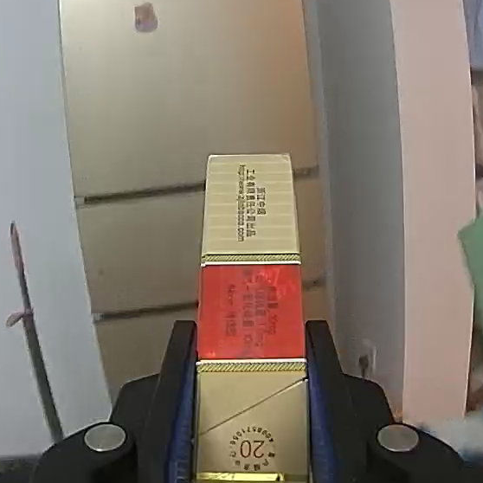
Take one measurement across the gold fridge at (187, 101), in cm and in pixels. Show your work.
Physical span ≈ 52.6 cm
Opposite edges: (63, 116), (311, 87)
Apparent span = √((311 - 63)² + (116 - 87)²) = 250 px
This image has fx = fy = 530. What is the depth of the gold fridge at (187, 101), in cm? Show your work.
Distance from the camera = focal length · physical span / apparent span = 530 · 52.6 / 250 = 111.5 cm
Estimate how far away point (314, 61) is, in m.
1.701
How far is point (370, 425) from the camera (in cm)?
7.8
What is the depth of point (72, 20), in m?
0.991
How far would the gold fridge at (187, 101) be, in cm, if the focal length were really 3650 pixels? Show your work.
Distance from the camera = focal length · physical span / apparent span = 3650 · 52.6 / 250 = 768.0 cm
